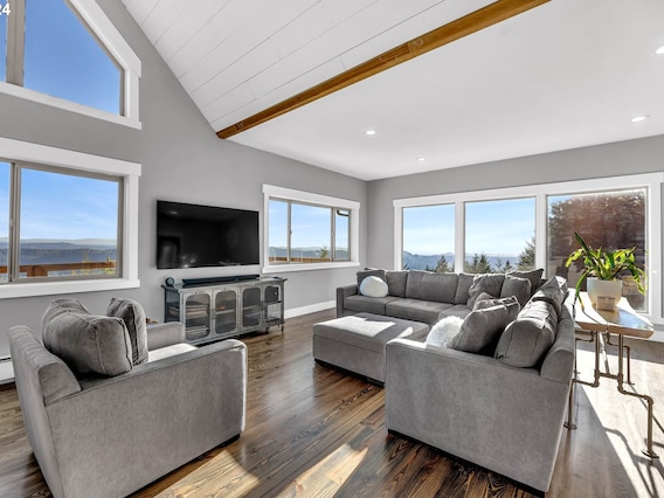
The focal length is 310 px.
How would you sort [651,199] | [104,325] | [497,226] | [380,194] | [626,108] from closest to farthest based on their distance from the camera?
1. [104,325]
2. [626,108]
3. [651,199]
4. [497,226]
5. [380,194]

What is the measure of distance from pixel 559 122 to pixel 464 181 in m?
1.96

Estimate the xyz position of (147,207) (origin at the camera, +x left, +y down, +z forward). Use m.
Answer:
(2.05, -0.46, 3.49)

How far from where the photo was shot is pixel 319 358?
121 inches

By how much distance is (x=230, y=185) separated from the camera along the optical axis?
431cm

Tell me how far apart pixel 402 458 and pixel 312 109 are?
322 centimetres

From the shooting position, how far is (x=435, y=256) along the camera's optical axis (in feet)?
19.8

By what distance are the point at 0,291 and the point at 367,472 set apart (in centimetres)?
319

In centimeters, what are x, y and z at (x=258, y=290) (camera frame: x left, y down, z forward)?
(97, 55, 416)

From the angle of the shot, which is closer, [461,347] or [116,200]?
[461,347]

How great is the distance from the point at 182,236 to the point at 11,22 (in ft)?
7.61

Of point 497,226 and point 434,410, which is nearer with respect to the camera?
point 434,410

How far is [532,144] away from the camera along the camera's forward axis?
4363mm

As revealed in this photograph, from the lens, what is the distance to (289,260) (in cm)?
529

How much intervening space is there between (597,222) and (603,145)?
106 cm

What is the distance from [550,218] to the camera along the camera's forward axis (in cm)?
481

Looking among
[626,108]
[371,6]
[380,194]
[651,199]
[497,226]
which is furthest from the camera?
[380,194]

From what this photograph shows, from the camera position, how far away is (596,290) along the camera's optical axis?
7.72 ft

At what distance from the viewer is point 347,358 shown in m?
2.86

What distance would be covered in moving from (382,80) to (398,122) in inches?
36.0

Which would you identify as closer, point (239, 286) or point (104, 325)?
point (104, 325)

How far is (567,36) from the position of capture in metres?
2.22

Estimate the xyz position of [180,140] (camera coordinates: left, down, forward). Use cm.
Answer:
(181, -129, 375)
